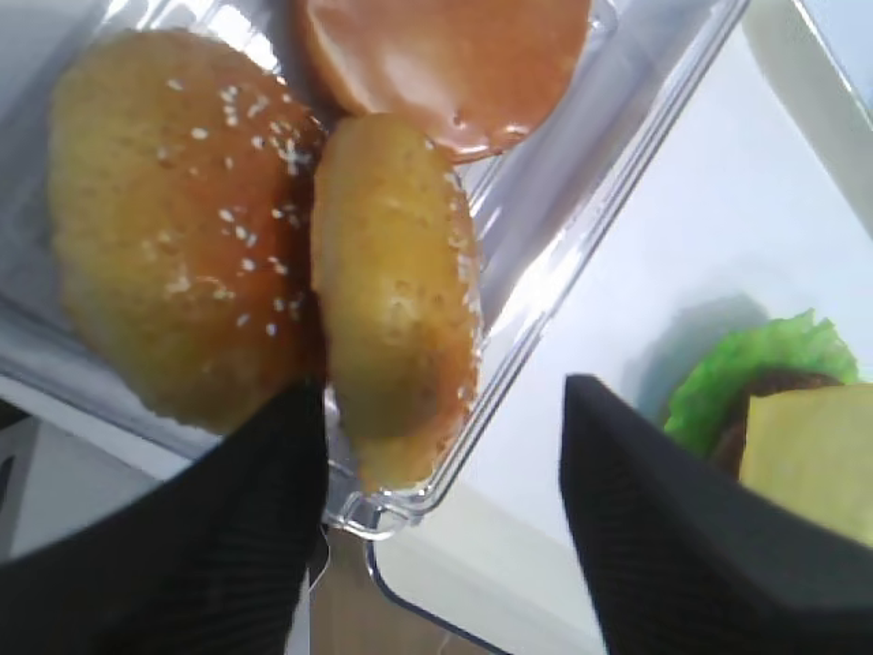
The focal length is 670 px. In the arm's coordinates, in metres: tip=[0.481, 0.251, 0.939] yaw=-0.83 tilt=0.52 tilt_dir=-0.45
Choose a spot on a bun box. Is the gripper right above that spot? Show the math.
Bun box: at (641, 130)
Going straight down, the gripper lands at: (405, 421)
Gap right in the image ≈ 0.125 m
Gap up in the image ≈ 0.064 m
Image right, in the arm's axes = (cos(yaw), sin(yaw)) = (cos(-0.83), sin(-0.83)) = (0.675, -0.738)
Image up, in the arm's axes = (-sin(yaw), cos(yaw)) = (0.738, 0.675)
Move = gap right × image right + gap up × image up = 0.125 × (0.675, -0.738) + 0.064 × (0.738, 0.675) = (0.132, -0.049) m
Goal = tip + move = (0.481, 0.251) + (0.132, -0.049) = (0.613, 0.202) m
Distance to move = √(0.132² + (-0.049)²) = 0.141 m
Lined up (within 0.02 m)? 0.141 ≥ 0.02, so no
